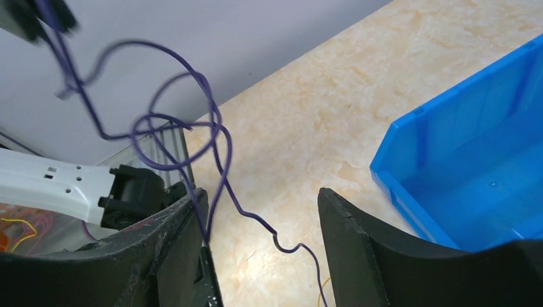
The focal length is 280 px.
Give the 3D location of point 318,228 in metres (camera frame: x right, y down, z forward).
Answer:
(0.065, 0.100, 0.383)

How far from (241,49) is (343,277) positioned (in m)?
0.602

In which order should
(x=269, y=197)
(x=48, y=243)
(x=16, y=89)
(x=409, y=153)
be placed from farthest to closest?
(x=48, y=243) → (x=16, y=89) → (x=269, y=197) → (x=409, y=153)

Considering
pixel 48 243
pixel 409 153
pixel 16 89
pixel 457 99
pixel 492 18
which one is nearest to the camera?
pixel 457 99

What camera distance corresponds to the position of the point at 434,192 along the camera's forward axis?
347mm

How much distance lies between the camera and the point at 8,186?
0.990 ft

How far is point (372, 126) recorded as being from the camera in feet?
1.458

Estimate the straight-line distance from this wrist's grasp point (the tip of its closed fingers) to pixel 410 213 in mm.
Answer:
225

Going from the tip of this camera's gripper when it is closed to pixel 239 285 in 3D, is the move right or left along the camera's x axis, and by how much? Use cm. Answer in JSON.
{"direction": "left", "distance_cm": 4.0}

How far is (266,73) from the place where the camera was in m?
0.685

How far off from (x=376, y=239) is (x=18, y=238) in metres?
0.827

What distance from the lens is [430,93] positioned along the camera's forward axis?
17.23 inches

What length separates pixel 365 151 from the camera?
0.422m

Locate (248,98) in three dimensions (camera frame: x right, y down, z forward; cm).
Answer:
(-5.2, -12.5, 61.3)

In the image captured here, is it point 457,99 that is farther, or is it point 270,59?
point 270,59

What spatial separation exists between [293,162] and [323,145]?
5.7cm

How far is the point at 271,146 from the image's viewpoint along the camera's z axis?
50.5cm

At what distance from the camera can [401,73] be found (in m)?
0.485

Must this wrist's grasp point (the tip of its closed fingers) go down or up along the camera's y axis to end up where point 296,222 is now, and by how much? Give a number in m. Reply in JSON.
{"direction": "down", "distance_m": 0.077}

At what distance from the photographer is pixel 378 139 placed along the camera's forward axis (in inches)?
16.80

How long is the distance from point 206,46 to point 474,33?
19.94 inches

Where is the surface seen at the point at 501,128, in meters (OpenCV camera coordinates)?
(0.301, -0.035, 0.359)

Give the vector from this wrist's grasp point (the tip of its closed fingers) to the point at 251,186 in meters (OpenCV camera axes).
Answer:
(-0.029, 0.032, 0.321)

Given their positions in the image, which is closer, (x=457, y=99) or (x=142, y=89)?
(x=457, y=99)

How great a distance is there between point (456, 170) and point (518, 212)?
0.246 ft

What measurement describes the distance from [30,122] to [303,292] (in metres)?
0.630

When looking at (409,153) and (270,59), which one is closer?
(409,153)
